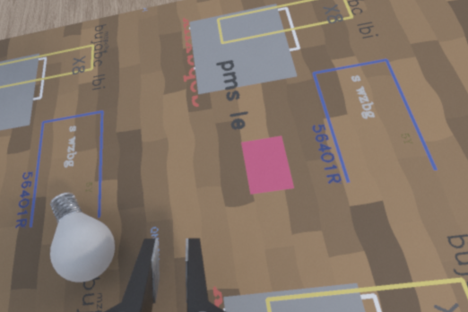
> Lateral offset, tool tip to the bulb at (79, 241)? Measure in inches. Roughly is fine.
Left by 2 in
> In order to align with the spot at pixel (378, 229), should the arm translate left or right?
Right
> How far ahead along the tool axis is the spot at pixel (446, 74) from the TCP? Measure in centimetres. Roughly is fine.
Roughly 6 cm
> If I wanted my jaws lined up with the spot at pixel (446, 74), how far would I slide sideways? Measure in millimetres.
Right by 161 mm
